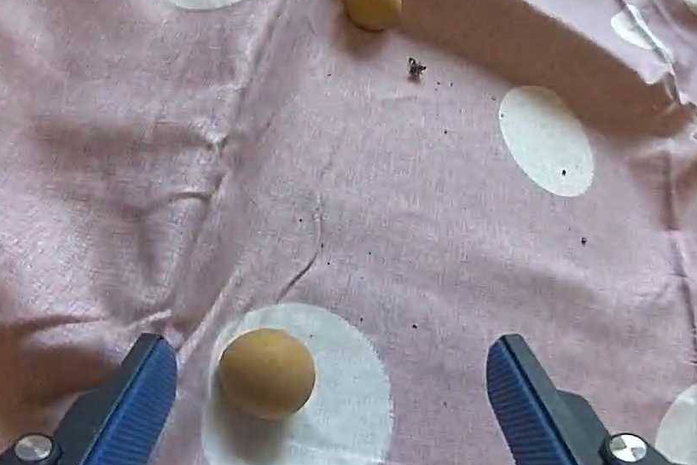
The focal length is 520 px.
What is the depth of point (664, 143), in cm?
27.9
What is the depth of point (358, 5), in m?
0.23
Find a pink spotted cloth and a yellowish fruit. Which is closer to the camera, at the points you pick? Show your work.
Pink spotted cloth: at (41, 90), depth ≈ 16.3 cm
Yellowish fruit: at (264, 368), depth ≈ 13.6 cm
Comparison: 13.6 < 16.3
Closer to the camera: yellowish fruit
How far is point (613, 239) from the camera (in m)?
0.24
